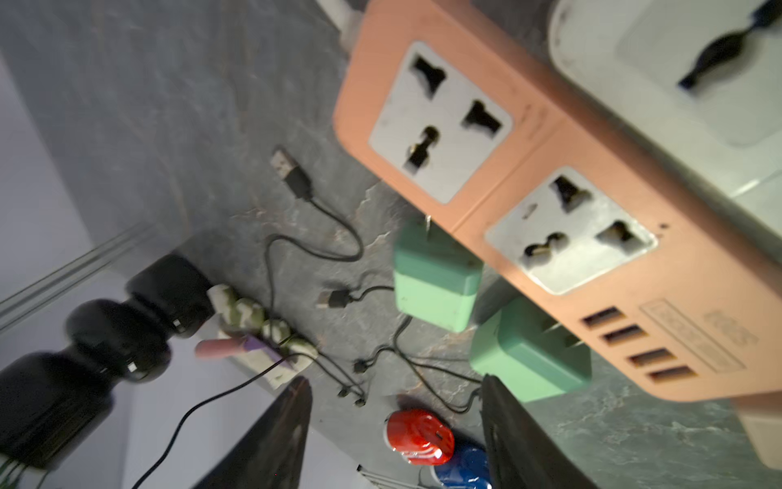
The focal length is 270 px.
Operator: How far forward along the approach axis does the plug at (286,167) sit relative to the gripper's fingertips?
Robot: 96 mm
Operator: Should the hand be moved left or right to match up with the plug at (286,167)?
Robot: Left
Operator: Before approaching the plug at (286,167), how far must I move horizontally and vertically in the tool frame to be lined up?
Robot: 63 mm left and 51 mm up
